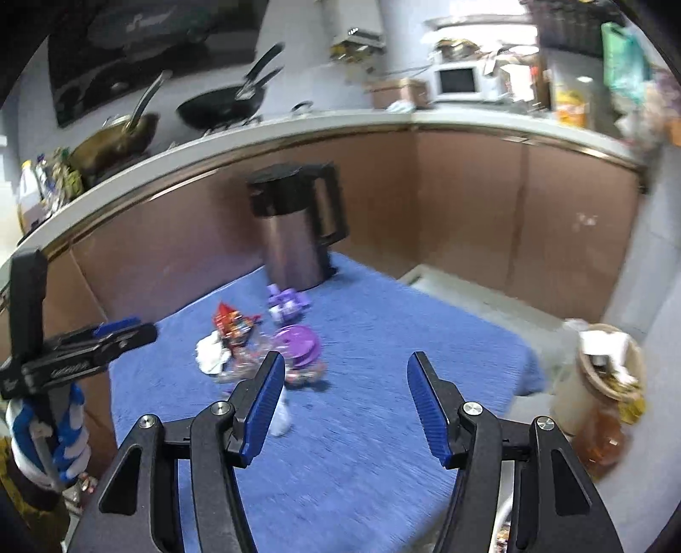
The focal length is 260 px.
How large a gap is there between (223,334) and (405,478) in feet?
1.121

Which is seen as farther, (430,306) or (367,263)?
(367,263)

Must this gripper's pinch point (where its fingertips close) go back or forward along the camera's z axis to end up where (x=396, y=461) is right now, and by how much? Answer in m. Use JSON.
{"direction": "forward", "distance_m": 0.105}

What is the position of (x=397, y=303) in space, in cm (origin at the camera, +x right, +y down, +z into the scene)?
(9.2, 2.5, 46.0)

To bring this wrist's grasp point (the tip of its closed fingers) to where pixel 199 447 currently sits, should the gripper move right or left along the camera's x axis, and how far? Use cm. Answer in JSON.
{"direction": "left", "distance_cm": 4.1}

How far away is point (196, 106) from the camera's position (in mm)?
550

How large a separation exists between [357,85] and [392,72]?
27.2cm

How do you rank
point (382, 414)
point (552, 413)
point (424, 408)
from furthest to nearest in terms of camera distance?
point (552, 413) → point (382, 414) → point (424, 408)

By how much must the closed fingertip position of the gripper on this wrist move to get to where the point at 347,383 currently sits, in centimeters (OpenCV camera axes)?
(0.1, 8.9, 20.6)

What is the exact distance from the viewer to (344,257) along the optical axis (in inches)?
24.57

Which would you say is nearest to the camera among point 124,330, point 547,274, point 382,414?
point 124,330

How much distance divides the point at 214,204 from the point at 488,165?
34.82 inches

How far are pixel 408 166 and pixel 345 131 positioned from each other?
0.366 meters

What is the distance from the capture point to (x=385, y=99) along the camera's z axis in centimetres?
112.8

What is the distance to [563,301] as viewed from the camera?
76.2 centimetres

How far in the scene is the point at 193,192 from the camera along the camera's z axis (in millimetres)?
475

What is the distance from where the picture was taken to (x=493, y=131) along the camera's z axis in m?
0.679

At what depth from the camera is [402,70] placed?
1183 millimetres

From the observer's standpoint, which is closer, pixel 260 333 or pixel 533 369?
pixel 533 369

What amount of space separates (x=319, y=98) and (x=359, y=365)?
138.7cm

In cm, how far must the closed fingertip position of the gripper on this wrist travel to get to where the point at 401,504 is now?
19.5

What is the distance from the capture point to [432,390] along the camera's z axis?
86 mm

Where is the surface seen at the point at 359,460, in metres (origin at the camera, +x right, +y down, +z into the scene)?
(0.015, 0.186, 0.242)

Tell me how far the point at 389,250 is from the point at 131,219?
0.901 meters

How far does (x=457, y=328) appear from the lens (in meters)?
0.385

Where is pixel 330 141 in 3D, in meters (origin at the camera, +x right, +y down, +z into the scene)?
(-0.045, -0.429, 0.676)

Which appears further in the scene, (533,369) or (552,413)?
(552,413)
